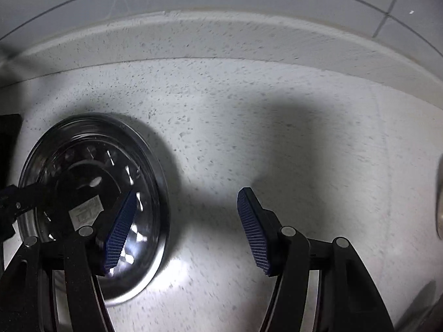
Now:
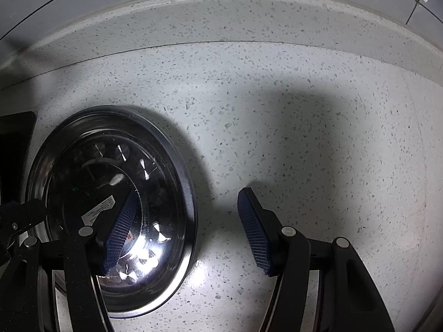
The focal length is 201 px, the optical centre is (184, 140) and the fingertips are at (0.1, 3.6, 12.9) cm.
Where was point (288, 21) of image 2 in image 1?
[246, 39]
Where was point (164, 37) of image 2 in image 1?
[135, 53]
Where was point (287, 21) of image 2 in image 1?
[245, 39]
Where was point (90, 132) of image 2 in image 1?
[80, 135]
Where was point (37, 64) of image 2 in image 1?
[25, 70]
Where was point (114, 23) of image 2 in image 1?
[92, 39]
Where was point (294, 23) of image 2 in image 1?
[252, 40]
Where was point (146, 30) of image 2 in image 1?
[119, 47]
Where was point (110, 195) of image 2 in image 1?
[97, 195]
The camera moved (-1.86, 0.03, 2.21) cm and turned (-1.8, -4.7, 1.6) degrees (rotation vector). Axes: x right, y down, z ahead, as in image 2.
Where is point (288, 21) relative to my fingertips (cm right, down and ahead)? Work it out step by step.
In image 1: (246, 39)
Lens distortion: too large to triangulate
Estimated depth ≈ 11.8 cm
Right of the camera ≈ 8.0 cm
Down from the camera ≈ -9.2 cm
From the fingertips = (right, down, depth) − fingertips = (8.0, -9.2, 11.8) − (0.1, 3.6, 12.9) = (7.9, -12.8, -1.1) cm
Between the fingers? no
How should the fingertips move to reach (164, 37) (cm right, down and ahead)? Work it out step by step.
In image 1: (135, 53)
Lens distortion: too large to triangulate
Estimated depth ≈ 16.0 cm
Right of the camera ≈ -1.7 cm
Down from the camera ≈ -9.1 cm
From the fingertips = (right, down, depth) − fingertips = (-1.7, -9.1, 16.0) − (0.1, 3.6, 12.9) = (-1.8, -12.7, 3.1) cm
Between the fingers? no
